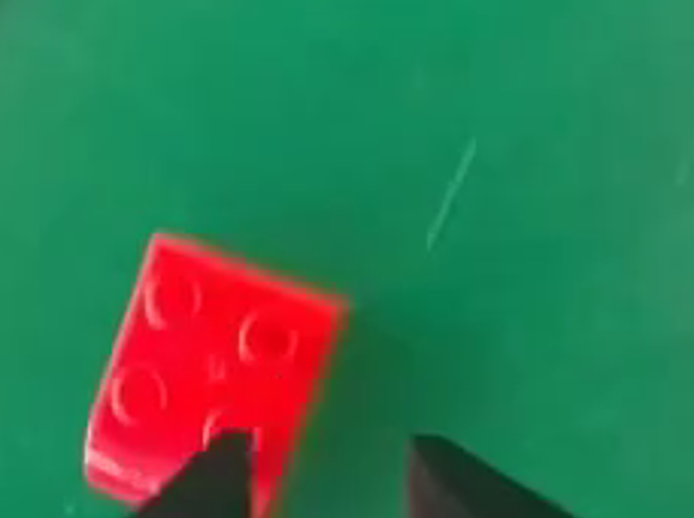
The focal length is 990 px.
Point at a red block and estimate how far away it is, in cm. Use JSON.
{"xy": [228, 328], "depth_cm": 16.0}
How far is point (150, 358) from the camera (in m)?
0.17
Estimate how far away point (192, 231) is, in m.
0.18
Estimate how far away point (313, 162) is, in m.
0.18
